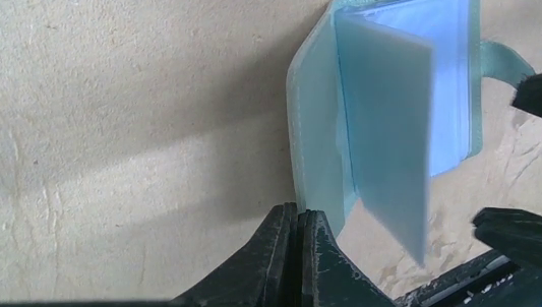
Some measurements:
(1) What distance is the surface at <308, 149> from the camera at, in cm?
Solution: It's roughly 15.1 cm from the lens.
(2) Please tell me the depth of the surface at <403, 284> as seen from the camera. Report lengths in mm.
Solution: Close to 283 mm.
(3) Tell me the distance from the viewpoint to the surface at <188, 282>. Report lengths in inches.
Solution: It's roughly 8.4 in from the lens.
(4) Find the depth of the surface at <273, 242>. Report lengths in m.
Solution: 0.106 m or so.
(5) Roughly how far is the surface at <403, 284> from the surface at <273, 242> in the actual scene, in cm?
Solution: Looks like 20.8 cm.
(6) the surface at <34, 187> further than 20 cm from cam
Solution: no
